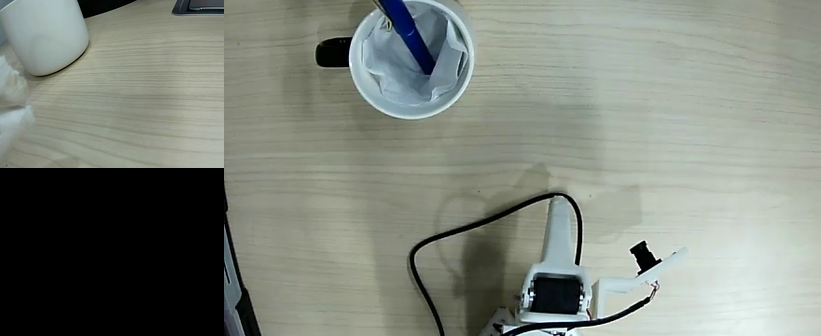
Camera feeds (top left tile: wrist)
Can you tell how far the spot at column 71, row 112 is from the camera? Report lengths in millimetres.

Approximately 138 millimetres.

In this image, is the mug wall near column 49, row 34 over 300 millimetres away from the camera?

no

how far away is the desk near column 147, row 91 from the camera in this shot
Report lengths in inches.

Estimated at 5.1 inches.

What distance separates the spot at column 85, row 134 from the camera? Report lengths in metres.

The spot at column 85, row 134 sits about 0.117 metres away.

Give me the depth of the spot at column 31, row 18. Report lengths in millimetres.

I'd say 150 millimetres.

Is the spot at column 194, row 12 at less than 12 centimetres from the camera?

no

